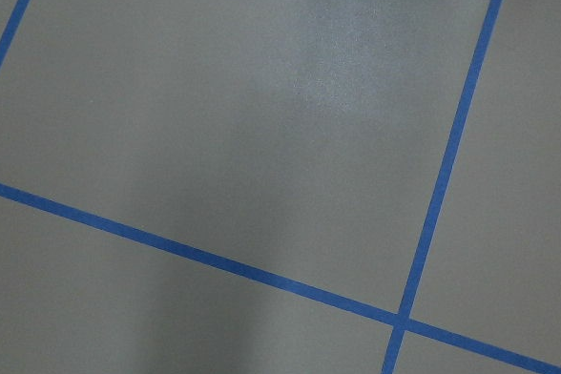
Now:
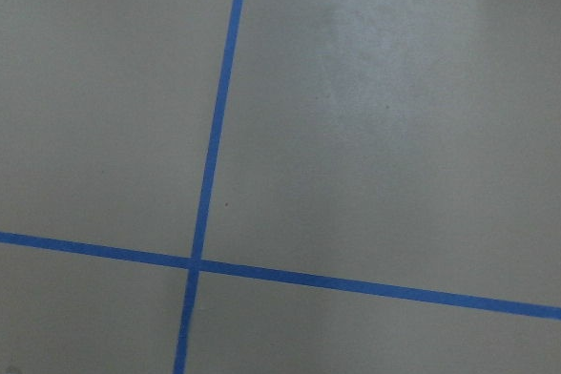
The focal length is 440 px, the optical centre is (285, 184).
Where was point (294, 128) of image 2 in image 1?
[89, 53]
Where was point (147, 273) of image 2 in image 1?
out of view
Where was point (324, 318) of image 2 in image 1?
[72, 252]
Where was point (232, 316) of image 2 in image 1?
out of view
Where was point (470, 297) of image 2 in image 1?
[222, 257]
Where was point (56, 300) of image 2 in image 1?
out of view
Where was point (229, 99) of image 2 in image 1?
[28, 9]
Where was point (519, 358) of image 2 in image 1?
[254, 324]
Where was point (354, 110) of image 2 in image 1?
[155, 47]
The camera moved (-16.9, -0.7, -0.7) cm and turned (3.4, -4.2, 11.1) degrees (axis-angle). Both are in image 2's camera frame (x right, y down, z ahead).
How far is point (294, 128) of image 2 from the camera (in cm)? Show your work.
Match in image 1: (89, 53)
Lens distortion: small
Corrected for the turn = (89, 53) rotated by (-3.4, 4.2, -11.1) degrees = (111, 119)
Parallax in x = 111 - 294 = -183 px
Pixels from centre = 111 - 285 = -174 px
Depth = (focal length × move right - pixels from centre × move ahead) / parallax = (440 × (-16.9) - (-174) × (-0.7)) / (-183) = (-7436 - 121.8) / (-183) = -7557.8 / (-183) = 41.3 cm
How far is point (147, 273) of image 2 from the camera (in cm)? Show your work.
Match in image 1: out of view, so can't triangulate
Depth ≈ 39.9 cm
